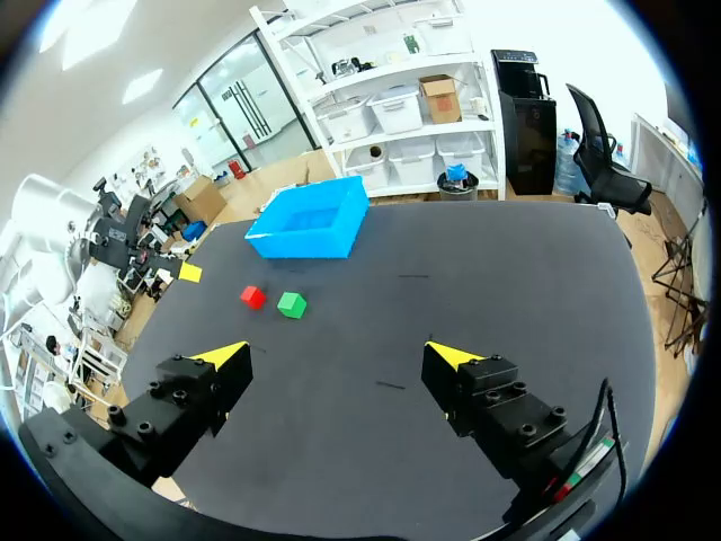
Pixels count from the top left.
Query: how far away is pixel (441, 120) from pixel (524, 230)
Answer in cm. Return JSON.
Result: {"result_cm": 111.2}
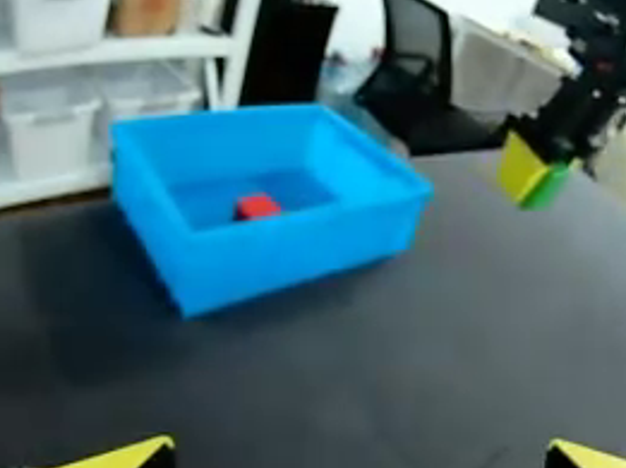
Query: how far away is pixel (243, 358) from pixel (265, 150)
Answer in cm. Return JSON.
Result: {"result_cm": 24.1}
